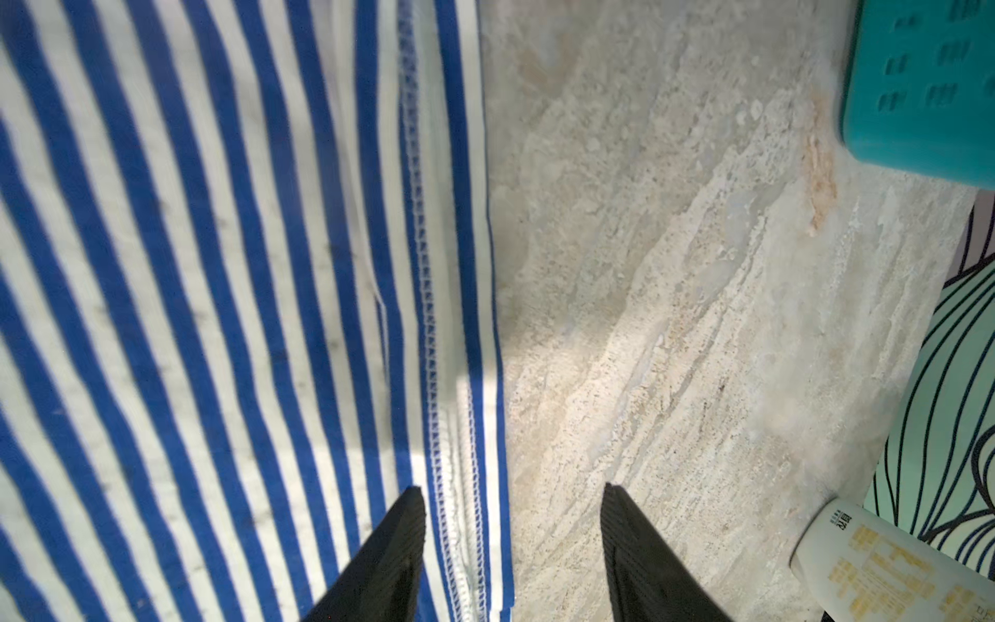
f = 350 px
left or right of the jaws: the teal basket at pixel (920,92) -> Right.
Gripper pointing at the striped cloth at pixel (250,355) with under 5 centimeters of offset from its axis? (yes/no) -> No.
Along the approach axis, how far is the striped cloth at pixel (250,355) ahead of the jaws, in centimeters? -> Approximately 1.5 centimeters.
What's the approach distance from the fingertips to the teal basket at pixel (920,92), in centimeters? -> Approximately 7.2 centimeters.
